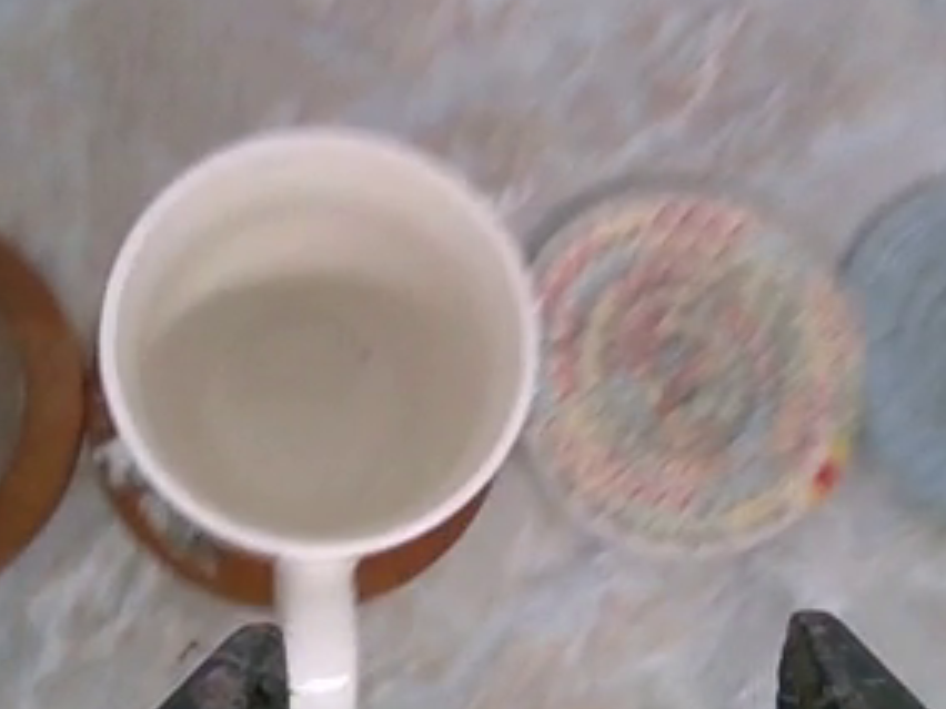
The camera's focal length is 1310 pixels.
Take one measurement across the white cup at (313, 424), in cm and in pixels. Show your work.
Actual span ~ 7.7 cm
Endpoints: (175, 507), (530, 296)
Span in pixels = sqrt((530 - 175)**2 + (507 - 296)**2) = 413 px
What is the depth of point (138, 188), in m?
0.363
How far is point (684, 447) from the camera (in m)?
0.365
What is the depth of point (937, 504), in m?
0.377
